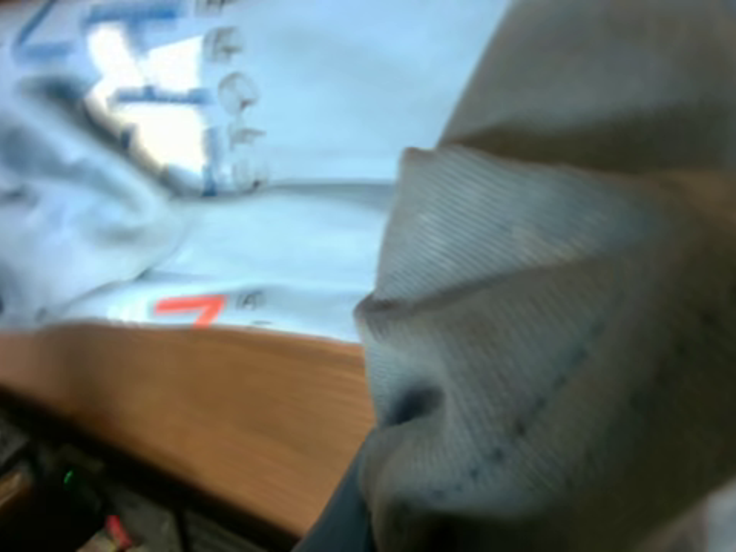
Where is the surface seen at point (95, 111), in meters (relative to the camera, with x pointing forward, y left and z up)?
(0.253, 0.132, 0.081)

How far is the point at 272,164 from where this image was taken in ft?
0.725

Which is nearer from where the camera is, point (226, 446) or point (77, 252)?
point (77, 252)

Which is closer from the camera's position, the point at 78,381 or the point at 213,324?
the point at 213,324

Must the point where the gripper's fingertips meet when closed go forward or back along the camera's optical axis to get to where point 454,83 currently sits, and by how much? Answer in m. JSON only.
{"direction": "forward", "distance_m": 0.077}

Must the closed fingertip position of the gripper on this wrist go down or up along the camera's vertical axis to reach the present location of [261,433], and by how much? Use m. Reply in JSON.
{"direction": "down", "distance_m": 0.066}

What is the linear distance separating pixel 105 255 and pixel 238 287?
0.084 m

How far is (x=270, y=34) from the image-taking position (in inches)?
7.69

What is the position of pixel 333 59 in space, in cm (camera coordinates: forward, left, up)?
(18.8, 1.2, 8.2)

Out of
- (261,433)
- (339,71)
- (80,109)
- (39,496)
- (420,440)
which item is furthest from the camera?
(39,496)

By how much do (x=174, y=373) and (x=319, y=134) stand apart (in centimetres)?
21.4

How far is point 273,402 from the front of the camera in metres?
0.305

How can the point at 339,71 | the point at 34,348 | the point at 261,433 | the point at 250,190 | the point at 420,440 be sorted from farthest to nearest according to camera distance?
the point at 34,348
the point at 261,433
the point at 250,190
the point at 339,71
the point at 420,440

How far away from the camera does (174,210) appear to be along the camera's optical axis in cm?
25.4

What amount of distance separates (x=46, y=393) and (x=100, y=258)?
0.232 metres

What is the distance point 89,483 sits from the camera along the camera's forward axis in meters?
0.408

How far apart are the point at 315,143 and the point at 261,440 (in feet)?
0.675

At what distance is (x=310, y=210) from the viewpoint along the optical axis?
0.223 m

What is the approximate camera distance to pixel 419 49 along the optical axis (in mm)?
172

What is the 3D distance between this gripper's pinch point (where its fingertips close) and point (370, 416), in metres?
0.179

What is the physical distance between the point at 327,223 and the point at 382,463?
0.156m

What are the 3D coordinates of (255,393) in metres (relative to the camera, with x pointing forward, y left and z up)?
(0.310, 0.068, -0.071)

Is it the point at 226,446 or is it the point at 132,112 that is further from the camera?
the point at 226,446

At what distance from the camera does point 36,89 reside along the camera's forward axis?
25.9 cm

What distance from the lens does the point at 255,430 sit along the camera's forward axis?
325 millimetres

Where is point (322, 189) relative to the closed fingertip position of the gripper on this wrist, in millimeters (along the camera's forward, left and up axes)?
(122, 27, 72)

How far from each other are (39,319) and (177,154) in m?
0.196
